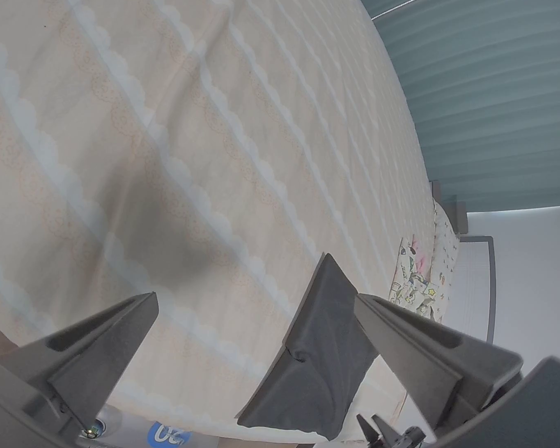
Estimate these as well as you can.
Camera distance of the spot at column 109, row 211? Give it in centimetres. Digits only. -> 11.1
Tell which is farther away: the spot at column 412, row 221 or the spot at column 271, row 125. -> spot at column 412, row 221
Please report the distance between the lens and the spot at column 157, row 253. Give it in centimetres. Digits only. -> 13.6
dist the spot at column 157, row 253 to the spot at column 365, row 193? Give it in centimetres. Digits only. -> 37.2
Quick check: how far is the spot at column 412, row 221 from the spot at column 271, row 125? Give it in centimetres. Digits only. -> 74.5
